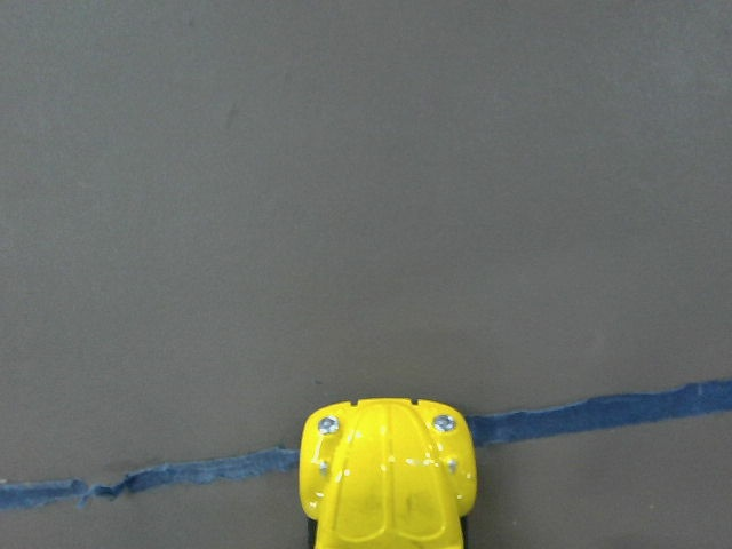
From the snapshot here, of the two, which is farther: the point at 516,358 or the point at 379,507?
the point at 516,358

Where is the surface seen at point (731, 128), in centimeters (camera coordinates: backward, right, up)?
(-16.4, 11.3, 4.6)

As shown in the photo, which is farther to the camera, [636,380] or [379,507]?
[636,380]

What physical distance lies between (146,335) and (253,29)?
0.102 metres

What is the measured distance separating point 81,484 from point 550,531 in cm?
14.5

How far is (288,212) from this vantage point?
0.544 feet

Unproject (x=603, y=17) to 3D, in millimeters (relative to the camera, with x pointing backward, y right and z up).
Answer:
(-166, 74, 82)

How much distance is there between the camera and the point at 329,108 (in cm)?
16.7

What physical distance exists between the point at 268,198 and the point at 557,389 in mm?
107

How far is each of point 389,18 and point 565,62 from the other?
0.186 feet

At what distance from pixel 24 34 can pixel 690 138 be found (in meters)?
0.213

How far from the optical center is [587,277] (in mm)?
164

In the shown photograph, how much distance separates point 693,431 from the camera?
162 mm

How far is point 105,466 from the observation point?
16.4 cm

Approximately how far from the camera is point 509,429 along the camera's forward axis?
16.3cm

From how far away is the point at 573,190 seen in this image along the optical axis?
0.540 ft

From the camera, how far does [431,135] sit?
16.6cm

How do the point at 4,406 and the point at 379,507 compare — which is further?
the point at 4,406

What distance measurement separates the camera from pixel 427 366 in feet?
0.537

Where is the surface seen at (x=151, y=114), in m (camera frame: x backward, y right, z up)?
(-0.167, -0.068, 0.051)

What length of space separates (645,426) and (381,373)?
0.082 meters
